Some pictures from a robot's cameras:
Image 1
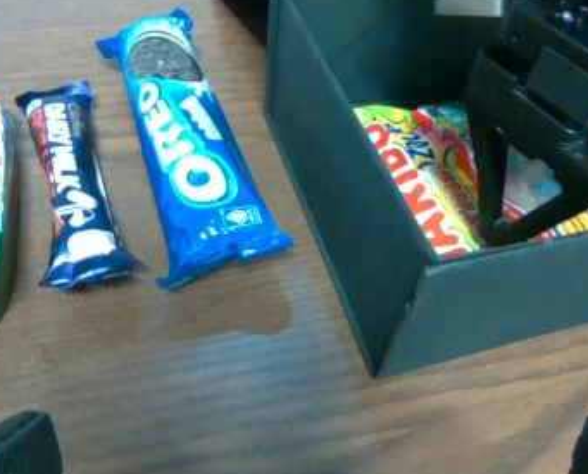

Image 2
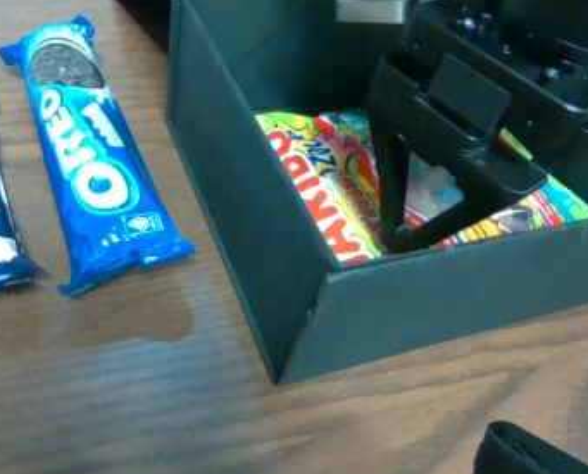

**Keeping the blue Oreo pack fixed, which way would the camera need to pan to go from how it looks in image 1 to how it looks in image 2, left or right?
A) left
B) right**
B)

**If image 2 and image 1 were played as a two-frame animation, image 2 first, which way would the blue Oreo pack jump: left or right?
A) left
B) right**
B)

